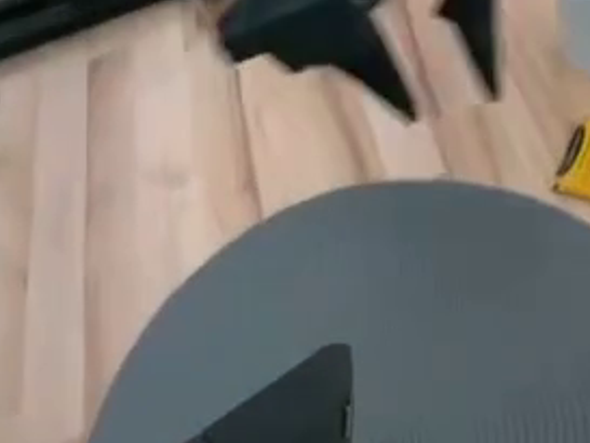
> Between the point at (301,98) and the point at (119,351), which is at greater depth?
point at (301,98)
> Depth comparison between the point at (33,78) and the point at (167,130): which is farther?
point at (33,78)
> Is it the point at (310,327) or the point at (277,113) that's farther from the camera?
point at (277,113)
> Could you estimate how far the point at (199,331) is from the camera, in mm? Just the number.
477
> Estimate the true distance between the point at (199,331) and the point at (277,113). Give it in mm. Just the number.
190
